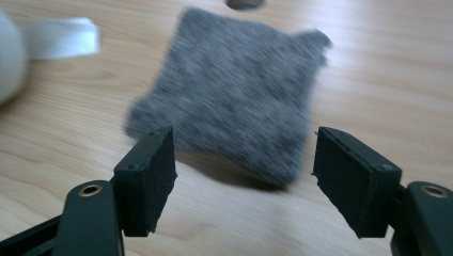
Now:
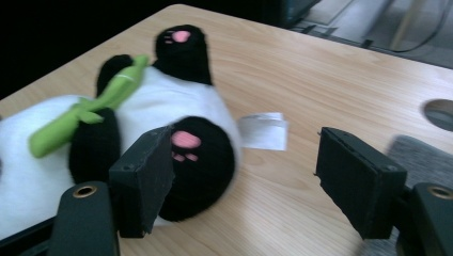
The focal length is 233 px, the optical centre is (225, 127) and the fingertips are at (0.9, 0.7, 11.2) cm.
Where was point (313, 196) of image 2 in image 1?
[118, 82]
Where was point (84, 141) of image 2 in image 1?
out of view
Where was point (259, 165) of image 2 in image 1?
[66, 70]
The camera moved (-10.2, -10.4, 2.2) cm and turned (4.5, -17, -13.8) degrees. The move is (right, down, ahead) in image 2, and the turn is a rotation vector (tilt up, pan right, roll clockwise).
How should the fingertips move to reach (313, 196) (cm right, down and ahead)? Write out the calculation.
Match in image 1: (118, 82)
Lens distortion: small
Without the rotation = (118, 82) rotated by (-4.5, 17, 13.8) degrees = (204, 89)
Disparity in x = 204 - 313 = -109 px
Pixels from centre = 204 - 225 = -21 px
Depth = (focal length * move right - pixels from centre * move ahead) / disparity = (233 * (-10.2) - (-21) * 2.2) / (-109) = (-2376.6 - (-46.2)) / (-109) = -2330.4 / (-109) = 21.4 cm
Right of the camera = (x - centre x) * depth / focal length = (313 - 225) * 21.4 / 233 = 8.1 cm
Down from the camera = (y - centre y) * depth / focal length = (196 - 127) * 21.4 / 233 = 6.3 cm
Offset = (right, down, depth) - fingertips = (8.1, 6.3, 21.4) - (0.9, 0.7, 11.2) = (7.2, 5.6, 10.2) cm
Would closing now pinch that exact spot? no
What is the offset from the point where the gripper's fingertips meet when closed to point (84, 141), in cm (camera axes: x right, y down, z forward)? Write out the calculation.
Match in image 1: out of view, so can't triangulate
Depth: about 14.6 cm
Right of the camera = (x - centre x) * depth / focal length = (84 - 225) * 14.6 / 233 = -8.8 cm
Down from the camera = (y - centre y) * depth / focal length = (141 - 127) * 14.6 / 233 = 0.9 cm
Offset = (right, down, depth) - fingertips = (-8.8, 0.9, 14.6) - (0.9, 0.7, 11.2) = (-9.7, 0.2, 3.4) cm
Would closing now pinch that exact spot? no
